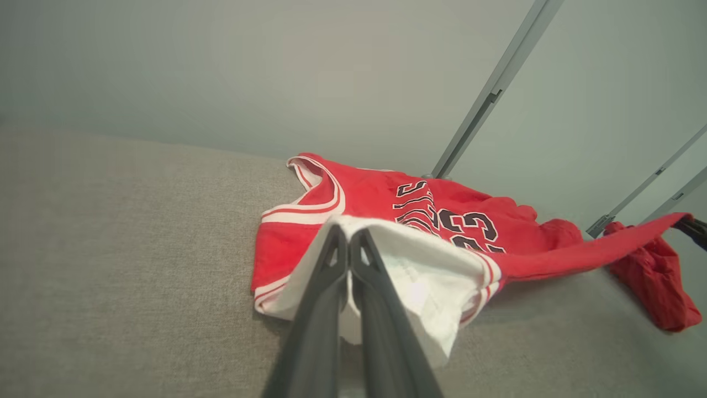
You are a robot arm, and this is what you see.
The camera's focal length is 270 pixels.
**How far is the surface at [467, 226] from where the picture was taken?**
Somewhere near 31.2 cm.

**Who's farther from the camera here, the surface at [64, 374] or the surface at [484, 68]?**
The surface at [484, 68] is further away.

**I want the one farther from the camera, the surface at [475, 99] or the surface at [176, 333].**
Probably the surface at [475, 99].

